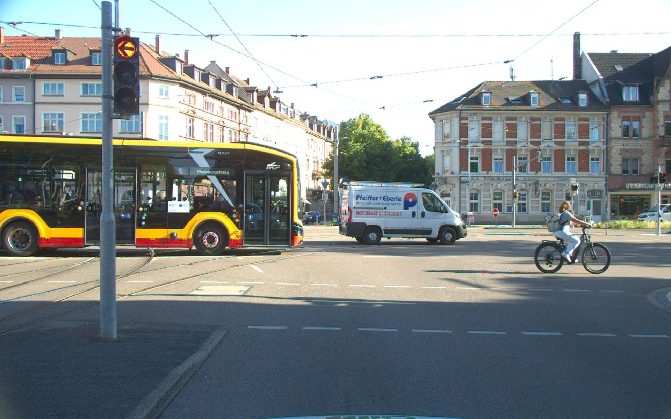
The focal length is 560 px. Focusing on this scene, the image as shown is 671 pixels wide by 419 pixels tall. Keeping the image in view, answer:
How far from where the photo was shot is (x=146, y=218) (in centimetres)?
1616

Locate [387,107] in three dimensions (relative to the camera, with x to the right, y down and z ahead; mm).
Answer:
(1933, -3948, 23578)

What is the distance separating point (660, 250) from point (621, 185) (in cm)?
4233

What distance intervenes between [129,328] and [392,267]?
8.24 m

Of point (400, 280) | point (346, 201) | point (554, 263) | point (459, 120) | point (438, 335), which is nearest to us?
point (438, 335)

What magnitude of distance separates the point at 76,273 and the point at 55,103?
5184 cm

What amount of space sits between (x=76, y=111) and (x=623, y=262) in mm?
54948

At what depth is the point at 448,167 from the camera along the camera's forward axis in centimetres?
5890

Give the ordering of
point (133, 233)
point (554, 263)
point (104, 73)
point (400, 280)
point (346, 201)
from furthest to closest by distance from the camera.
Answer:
point (346, 201)
point (133, 233)
point (554, 263)
point (400, 280)
point (104, 73)

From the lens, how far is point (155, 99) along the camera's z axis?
188 feet

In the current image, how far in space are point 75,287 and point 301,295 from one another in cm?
404

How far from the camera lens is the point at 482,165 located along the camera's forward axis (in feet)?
190

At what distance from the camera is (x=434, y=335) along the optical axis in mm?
6815

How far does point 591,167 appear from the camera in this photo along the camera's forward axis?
5820 centimetres

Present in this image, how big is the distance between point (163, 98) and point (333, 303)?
176 ft

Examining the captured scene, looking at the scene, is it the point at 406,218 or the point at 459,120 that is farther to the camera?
the point at 459,120

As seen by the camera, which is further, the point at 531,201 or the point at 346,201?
the point at 531,201

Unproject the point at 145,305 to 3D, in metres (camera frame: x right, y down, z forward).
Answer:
(-2.83, 1.38, 8.19)

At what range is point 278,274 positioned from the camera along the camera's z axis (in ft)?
39.5

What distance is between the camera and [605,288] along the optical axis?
10973 mm

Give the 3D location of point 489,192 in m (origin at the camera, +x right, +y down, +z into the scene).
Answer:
(15.26, -1.37, 57.87)

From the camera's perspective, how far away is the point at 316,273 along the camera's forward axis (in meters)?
12.5

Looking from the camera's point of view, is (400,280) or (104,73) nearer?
(104,73)
